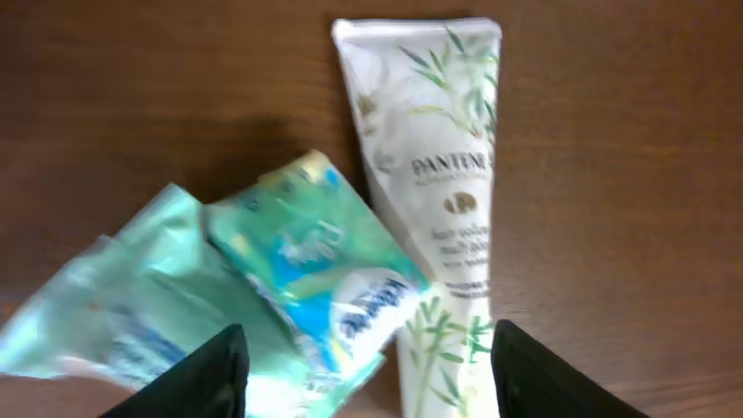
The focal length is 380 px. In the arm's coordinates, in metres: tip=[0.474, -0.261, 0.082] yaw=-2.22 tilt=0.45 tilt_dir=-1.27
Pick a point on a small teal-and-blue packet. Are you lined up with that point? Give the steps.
Small teal-and-blue packet: pixel (316, 269)
Spot straight below the gripper: (343, 302)
Error right in the picture: about -0.008 m
Error up in the picture: about 0.011 m
Picture right, in the arm's axes = (cos(yaw), sin(yaw)) = (cos(-2.22), sin(-2.22)) = (-0.605, -0.797)
Picture up, in the arm's axes = (-sin(yaw), cos(yaw)) = (0.797, -0.605)
Move = error right * picture right + error up * picture up = -0.008 * (-0.605, -0.797) + 0.011 * (0.797, -0.605) = (0.014, 0.000) m
New position = tip + move = (0.474, -0.261) + (0.014, 0.000) = (0.488, -0.261) m
Distance to move = sqrt(0.014^2 + 0.000^2) = 0.014 m
Lined up (within 0.02 m)? 0.014 < 0.02, so yes
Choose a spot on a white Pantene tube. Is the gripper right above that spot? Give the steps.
White Pantene tube: pixel (439, 199)
Spot straight below the gripper: (343, 302)
Error right in the picture: about 0.042 m
Error up in the picture: about 0.033 m
Picture right, in the arm's axes = (cos(yaw), sin(yaw)) = (cos(-2.22), sin(-2.22)) = (-0.605, -0.797)
Picture up, in the arm's axes = (-sin(yaw), cos(yaw)) = (0.797, -0.605)
Move = error right * picture right + error up * picture up = 0.042 * (-0.605, -0.797) + 0.033 * (0.797, -0.605) = (0.001, -0.053) m
New position = tip + move = (0.474, -0.261) + (0.001, -0.053) = (0.475, -0.314) m
Distance to move = sqrt(0.001^2 + (-0.053)^2) = 0.053 m
Lined up (within 0.02 m)? 0.053 >= 0.02, so no
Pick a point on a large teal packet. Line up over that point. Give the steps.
Large teal packet: pixel (110, 331)
Spot straight below the gripper: (343, 302)
Error right in the picture: about -0.072 m
Error up in the picture: about -0.007 m
Picture right, in the arm's axes = (cos(yaw), sin(yaw)) = (cos(-2.22), sin(-2.22)) = (-0.605, -0.797)
Picture up, in the arm's axes = (-sin(yaw), cos(yaw)) = (0.797, -0.605)
Move = error right * picture right + error up * picture up = -0.072 * (-0.605, -0.797) + (-0.007) * (0.797, -0.605) = (0.038, 0.062) m
New position = tip + move = (0.474, -0.261) + (0.038, 0.062) = (0.512, -0.199) m
Distance to move = sqrt(0.038^2 + 0.062^2) = 0.073 m
Lined up before moving (within 0.02 m)? 0.073 >= 0.02, so no
